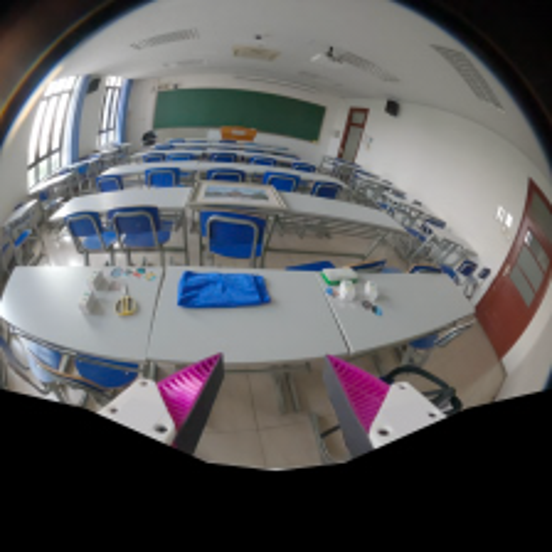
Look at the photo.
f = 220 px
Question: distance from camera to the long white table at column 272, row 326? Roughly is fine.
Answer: approximately 66 centimetres

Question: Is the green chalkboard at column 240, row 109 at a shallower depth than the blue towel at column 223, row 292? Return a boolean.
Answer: false

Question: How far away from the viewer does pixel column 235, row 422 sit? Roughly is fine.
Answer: approximately 100 centimetres

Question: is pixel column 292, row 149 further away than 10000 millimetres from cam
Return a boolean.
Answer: false

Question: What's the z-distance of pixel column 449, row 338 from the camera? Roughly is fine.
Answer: approximately 91 centimetres

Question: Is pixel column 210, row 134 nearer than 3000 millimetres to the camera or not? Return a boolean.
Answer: false

